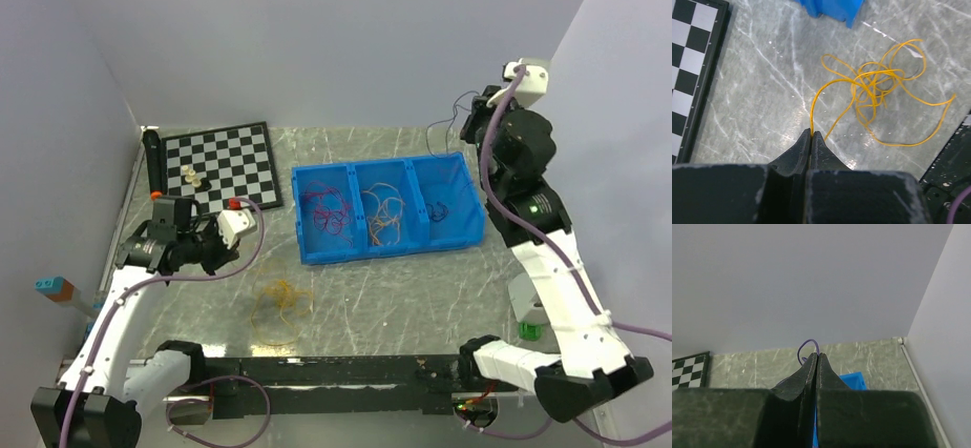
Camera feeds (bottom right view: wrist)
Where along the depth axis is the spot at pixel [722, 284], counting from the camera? Approx. 52.0 cm
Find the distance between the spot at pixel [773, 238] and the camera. Approx. 43.8 cm
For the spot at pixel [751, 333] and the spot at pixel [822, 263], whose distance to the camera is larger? The spot at pixel [751, 333]
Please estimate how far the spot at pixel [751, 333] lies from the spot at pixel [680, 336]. Approx. 25.7 cm
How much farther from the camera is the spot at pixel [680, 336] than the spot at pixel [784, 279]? Approx. 13.6 cm
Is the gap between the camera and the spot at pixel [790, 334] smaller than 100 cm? Yes
